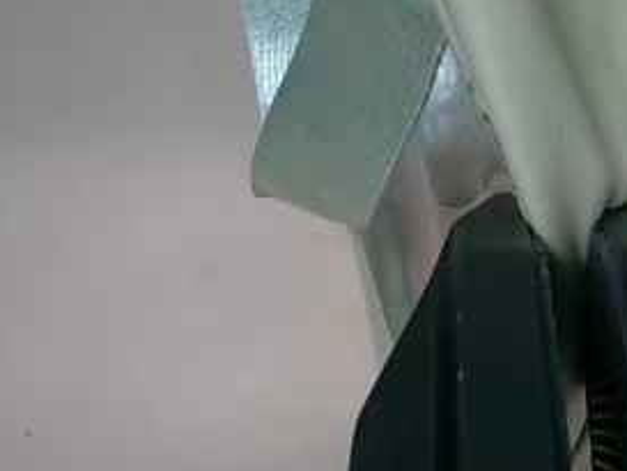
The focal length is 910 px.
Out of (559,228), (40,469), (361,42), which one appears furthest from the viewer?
(40,469)

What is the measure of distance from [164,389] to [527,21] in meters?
0.170

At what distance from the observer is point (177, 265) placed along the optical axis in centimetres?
24.4

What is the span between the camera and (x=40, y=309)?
0.806 ft

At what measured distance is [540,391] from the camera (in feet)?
0.212

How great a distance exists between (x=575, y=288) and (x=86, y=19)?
0.227 meters

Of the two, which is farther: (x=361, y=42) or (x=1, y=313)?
(x=1, y=313)

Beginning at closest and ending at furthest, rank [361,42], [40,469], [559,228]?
[559,228], [361,42], [40,469]

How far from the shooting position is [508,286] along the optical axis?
73 millimetres

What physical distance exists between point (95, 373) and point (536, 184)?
0.177 m

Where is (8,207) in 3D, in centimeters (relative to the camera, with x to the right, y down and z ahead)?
(-8.0, -0.8, 25.8)

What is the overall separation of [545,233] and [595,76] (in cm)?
1.8

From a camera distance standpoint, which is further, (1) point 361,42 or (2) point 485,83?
(1) point 361,42

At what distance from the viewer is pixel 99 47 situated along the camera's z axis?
10.73 inches

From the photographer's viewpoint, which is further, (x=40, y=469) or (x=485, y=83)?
(x=40, y=469)

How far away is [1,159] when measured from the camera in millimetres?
263

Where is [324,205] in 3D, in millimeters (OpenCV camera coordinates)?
(2, -5, 152)

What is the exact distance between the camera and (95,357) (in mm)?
239

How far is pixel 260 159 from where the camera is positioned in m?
0.152

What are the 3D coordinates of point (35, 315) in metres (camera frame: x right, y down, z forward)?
(-0.069, 0.019, 0.245)

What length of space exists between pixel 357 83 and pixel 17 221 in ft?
0.510

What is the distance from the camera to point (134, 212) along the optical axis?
0.825 ft
